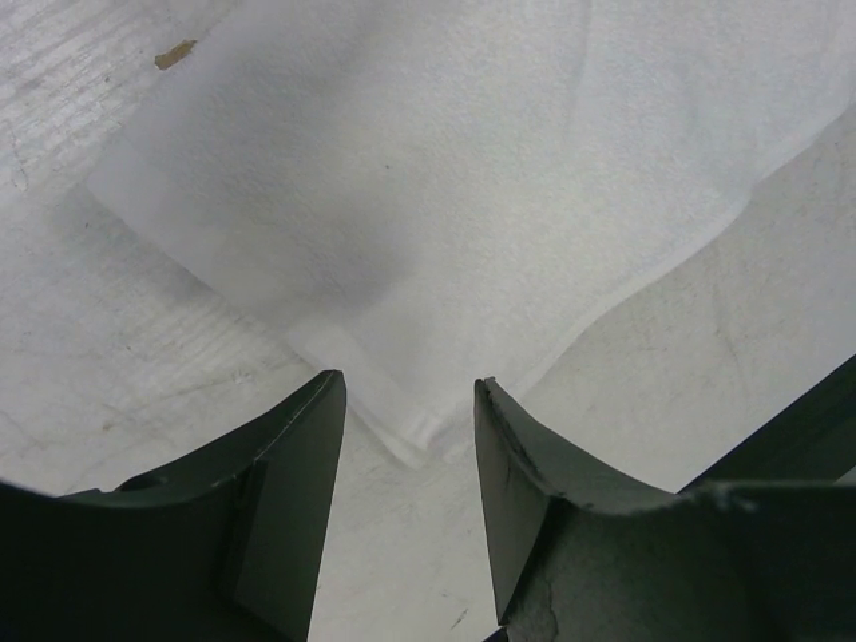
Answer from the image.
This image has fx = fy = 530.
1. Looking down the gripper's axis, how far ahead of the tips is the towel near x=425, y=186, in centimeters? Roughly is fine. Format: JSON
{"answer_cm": 7}
